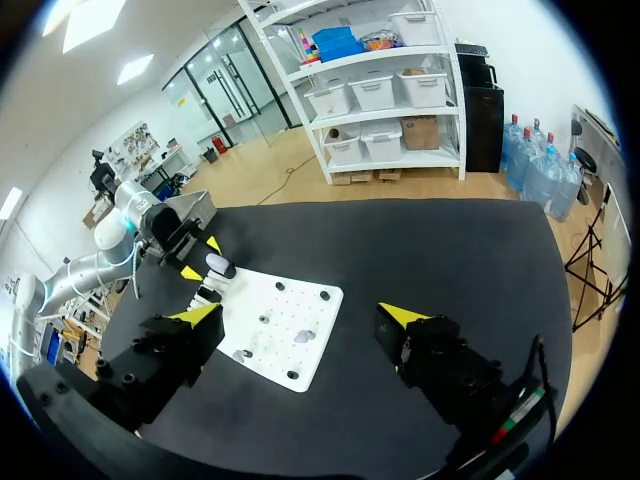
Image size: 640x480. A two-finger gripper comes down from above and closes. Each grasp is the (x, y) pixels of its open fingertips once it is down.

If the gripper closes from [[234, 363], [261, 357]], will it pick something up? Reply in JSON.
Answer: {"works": true}

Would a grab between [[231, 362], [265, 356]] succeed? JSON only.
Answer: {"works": true}

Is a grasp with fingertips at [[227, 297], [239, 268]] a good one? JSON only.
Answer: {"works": false, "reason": "misses"}

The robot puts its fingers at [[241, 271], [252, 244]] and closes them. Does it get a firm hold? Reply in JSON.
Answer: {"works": false, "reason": "misses"}

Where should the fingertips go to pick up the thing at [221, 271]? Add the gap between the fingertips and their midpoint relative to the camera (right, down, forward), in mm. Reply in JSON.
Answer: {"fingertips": [[217, 279], [228, 258]], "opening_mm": 48, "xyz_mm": [-162, 68, 382]}

